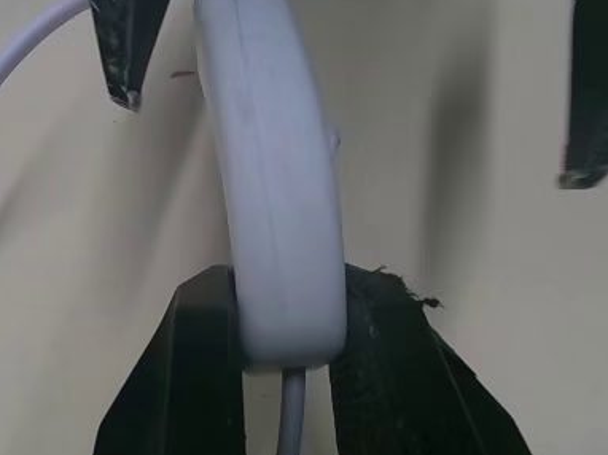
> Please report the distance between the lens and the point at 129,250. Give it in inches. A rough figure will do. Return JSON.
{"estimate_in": 6}
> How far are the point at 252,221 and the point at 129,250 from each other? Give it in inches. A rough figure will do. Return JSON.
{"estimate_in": 3}
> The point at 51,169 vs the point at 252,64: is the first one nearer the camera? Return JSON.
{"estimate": false}
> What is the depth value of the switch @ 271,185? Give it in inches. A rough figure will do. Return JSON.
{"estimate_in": 3}
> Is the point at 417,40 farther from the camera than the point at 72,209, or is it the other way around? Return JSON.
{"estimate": "point at 417,40"}
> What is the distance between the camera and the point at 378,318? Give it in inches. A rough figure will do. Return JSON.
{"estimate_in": 3}
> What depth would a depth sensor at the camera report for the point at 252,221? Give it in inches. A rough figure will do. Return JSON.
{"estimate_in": 3}
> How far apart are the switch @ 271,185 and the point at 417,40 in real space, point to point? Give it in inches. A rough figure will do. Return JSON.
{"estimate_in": 5}
